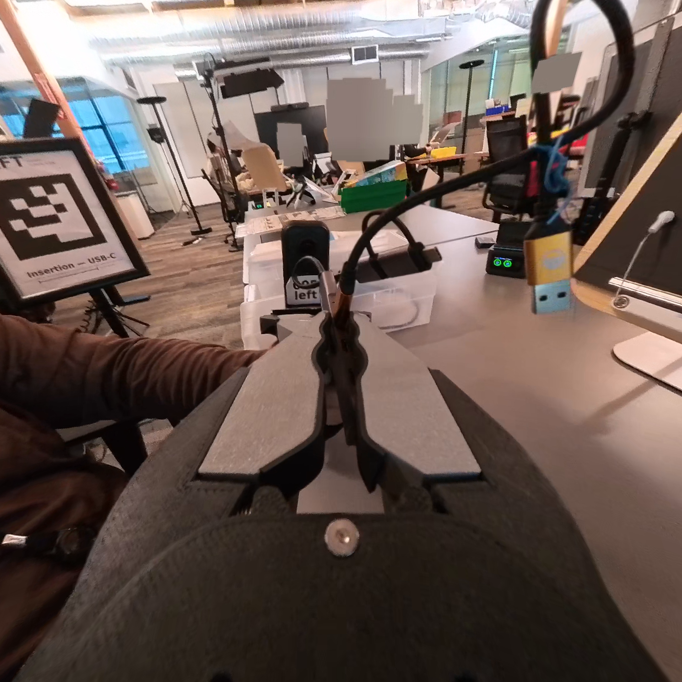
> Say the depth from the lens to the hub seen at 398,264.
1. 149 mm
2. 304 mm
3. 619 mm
1
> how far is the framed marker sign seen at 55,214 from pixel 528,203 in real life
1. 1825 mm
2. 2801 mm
2
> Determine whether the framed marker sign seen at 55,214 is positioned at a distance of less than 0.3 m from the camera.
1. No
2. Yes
1
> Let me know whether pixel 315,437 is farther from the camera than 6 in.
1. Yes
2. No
2
